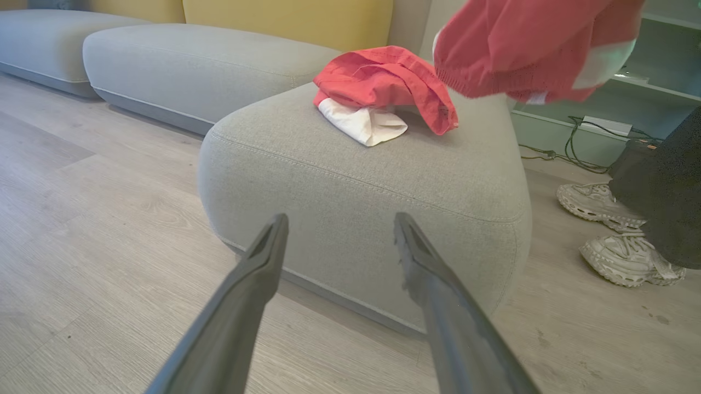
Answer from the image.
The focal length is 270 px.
depth of pixel [282, 183] - 41.9 centimetres
pixel [421, 106] depth value - 41.3 centimetres
pixel [108, 153] vs pixel [409, 186] nearer - pixel [409, 186]
additional distance pixel [142, 62] beyond pixel [149, 319] - 51.5 centimetres
